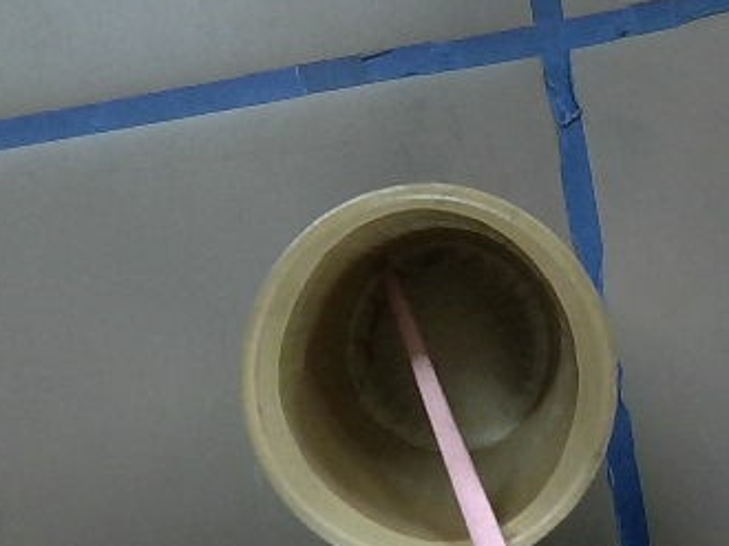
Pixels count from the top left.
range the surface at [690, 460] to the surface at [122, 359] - 19.6 cm.
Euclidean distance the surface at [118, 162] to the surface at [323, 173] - 6.9 cm.
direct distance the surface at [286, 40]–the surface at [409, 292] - 9.3 cm.
